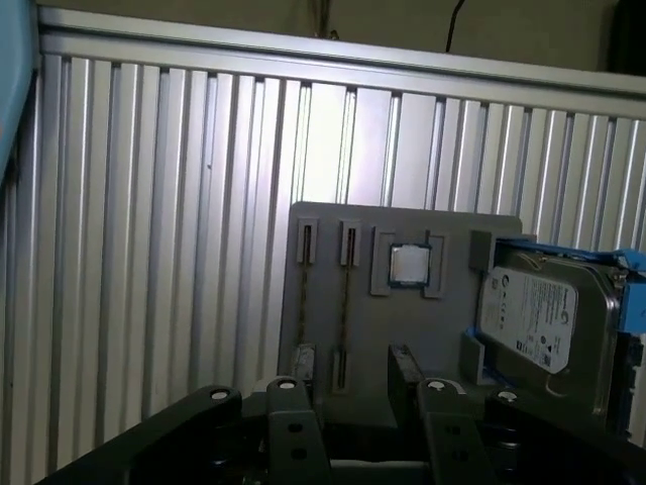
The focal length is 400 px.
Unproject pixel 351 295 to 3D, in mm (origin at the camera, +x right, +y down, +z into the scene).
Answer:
(24, 42, 348)

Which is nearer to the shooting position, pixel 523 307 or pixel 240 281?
pixel 523 307

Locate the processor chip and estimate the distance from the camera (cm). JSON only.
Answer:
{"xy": [408, 266], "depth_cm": 33.8}

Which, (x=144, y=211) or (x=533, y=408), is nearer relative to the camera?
(x=533, y=408)

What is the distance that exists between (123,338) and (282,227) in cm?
17.2

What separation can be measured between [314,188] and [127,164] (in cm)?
16.0

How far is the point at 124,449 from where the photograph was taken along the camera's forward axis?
0.269ft

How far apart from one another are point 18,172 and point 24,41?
0.10 metres

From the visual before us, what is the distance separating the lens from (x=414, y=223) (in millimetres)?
345

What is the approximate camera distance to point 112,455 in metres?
0.08

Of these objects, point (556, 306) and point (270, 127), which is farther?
point (270, 127)

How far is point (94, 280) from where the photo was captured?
0.34 m

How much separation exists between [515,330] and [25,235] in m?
0.41

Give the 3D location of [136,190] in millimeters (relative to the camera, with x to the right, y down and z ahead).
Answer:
(-160, -49, 340)

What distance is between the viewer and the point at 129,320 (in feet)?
1.15

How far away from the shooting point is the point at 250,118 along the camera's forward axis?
33.9cm

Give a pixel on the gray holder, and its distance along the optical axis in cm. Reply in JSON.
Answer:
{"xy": [394, 322], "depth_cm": 35.2}

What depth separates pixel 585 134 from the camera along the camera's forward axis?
1.166 ft

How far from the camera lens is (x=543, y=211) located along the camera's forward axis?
14.14 inches
